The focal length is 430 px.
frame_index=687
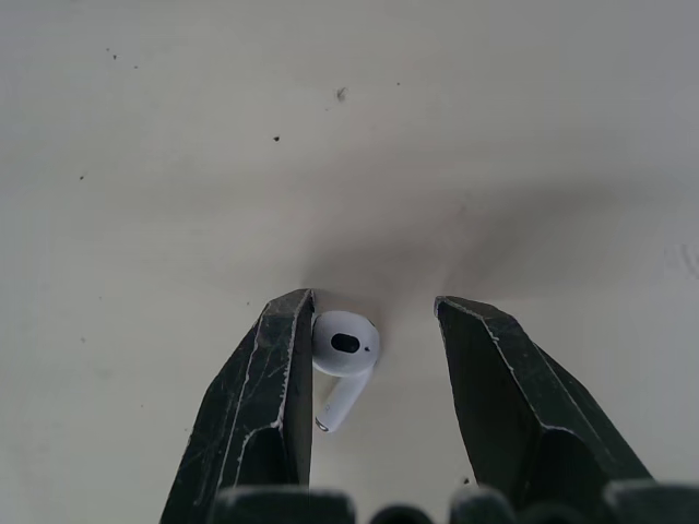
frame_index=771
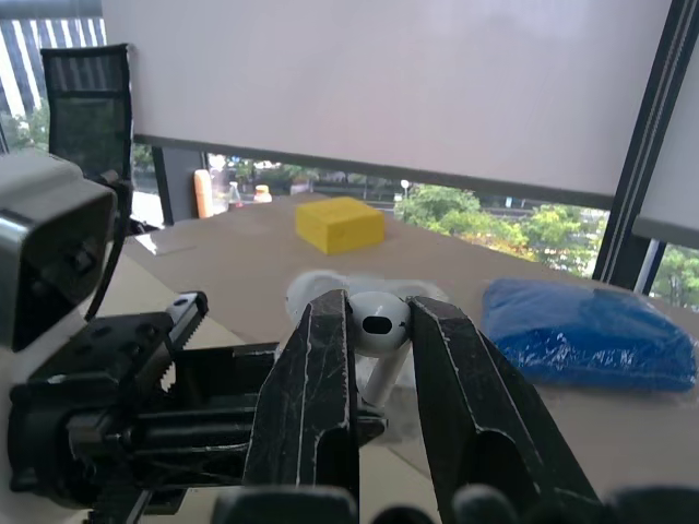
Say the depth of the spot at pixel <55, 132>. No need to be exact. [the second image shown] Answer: Along the camera's viewing axis, the spot at pixel <55, 132> is 1.21 m out.
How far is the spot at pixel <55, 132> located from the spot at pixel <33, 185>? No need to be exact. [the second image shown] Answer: The distance from the spot at pixel <55, 132> to the spot at pixel <33, 185> is 1.38 m.
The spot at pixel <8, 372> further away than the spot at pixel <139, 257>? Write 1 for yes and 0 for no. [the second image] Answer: 0
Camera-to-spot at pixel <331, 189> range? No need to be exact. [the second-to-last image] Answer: The distance from the camera to the spot at pixel <331, 189> is 0.10 m.
